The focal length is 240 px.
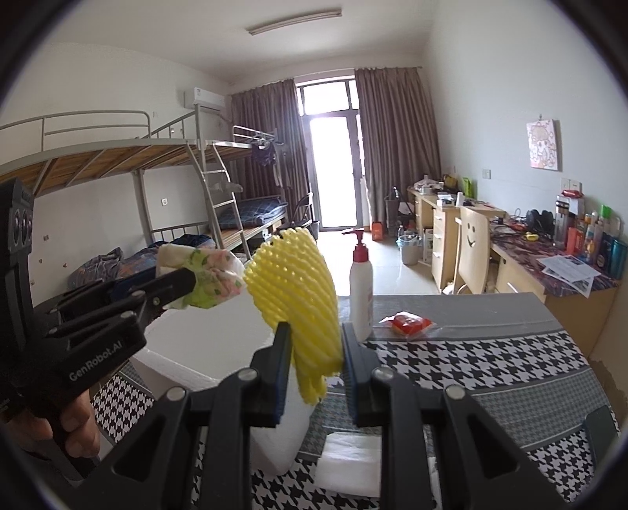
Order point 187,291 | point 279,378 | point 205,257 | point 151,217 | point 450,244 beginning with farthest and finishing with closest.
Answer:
point 151,217, point 450,244, point 205,257, point 187,291, point 279,378

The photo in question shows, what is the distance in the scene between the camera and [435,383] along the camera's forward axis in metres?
0.29

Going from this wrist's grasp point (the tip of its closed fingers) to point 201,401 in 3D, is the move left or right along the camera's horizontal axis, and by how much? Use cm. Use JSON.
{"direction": "left", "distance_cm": 3.9}

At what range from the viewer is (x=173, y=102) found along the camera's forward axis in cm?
226.7

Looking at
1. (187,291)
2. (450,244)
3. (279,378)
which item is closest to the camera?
(279,378)

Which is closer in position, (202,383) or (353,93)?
(202,383)

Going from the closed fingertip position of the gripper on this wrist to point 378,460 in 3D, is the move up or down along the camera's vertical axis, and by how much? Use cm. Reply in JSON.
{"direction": "down", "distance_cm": 14.2}

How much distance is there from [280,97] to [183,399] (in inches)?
168.23

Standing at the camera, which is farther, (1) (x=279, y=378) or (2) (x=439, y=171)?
(2) (x=439, y=171)

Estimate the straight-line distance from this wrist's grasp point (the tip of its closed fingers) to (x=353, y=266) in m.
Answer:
0.26

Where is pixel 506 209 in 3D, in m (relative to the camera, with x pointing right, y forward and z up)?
(1.505, 1.410, 0.454)

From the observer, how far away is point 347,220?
3971 millimetres

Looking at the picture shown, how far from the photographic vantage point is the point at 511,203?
131.4 cm

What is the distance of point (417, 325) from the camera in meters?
0.39

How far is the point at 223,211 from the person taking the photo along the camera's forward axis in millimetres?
3353

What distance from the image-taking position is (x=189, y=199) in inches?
112.89

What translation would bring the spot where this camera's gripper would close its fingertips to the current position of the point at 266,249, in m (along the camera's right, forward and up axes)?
(-0.032, 0.026, 0.048)

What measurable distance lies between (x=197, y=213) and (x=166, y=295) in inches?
133.48

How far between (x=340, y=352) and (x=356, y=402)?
0.093ft

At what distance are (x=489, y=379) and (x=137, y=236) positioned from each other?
2.90 metres

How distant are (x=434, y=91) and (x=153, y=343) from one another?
12.967 feet

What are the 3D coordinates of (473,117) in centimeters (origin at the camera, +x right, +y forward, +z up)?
(155.1, 162.2, 146.6)

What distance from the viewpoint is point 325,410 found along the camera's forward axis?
0.29 metres

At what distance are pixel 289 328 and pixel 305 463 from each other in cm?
22.5

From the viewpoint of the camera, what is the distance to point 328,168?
12.143 feet

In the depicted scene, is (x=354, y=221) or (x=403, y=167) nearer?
(x=403, y=167)

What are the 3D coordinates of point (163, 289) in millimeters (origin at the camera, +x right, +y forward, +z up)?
(-95, 130, -14)
